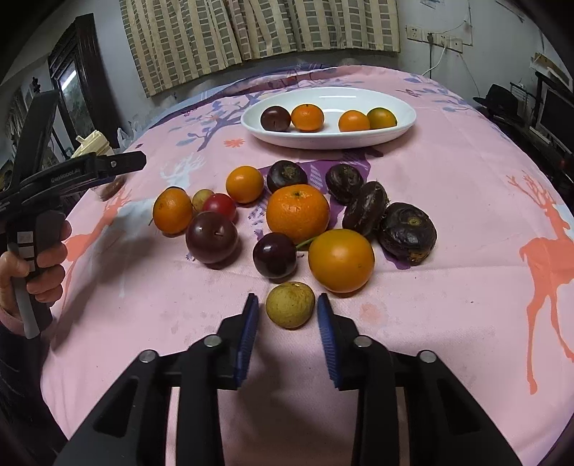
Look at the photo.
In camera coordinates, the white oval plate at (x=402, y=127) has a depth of 7.8 inches.
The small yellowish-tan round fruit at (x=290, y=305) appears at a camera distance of 4.4 inches.
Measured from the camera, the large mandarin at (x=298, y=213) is 5.5 inches away.
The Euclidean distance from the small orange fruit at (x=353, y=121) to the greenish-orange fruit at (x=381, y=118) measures 1.6 inches.
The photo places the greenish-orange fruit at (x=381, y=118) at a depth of 8.5 inches.
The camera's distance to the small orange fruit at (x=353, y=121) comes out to 8.3 inches.
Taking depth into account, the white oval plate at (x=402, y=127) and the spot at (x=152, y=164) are 15.7 inches apart.
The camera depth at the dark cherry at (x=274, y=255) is 5.1 inches.
